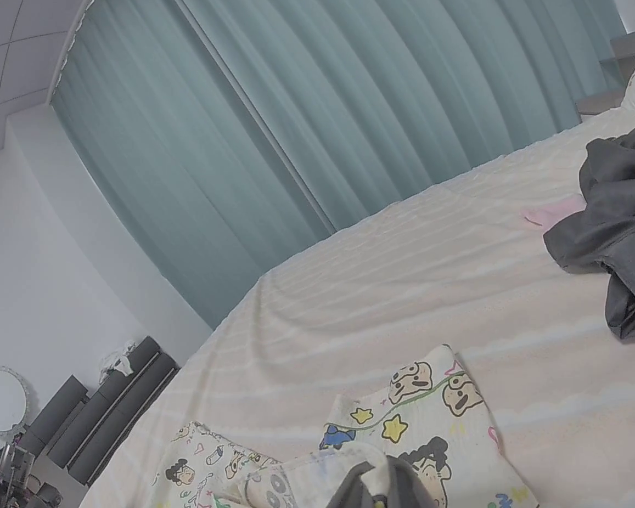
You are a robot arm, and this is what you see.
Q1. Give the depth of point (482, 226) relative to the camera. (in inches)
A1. ~18.3 inches.

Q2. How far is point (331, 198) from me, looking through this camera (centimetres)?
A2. ~157.1 centimetres.

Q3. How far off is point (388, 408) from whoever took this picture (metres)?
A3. ~0.224 metres.

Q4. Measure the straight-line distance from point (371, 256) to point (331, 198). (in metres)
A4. ~0.927 metres.

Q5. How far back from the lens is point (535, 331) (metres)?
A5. ~0.202 metres.

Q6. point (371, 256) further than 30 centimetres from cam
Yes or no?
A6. Yes.

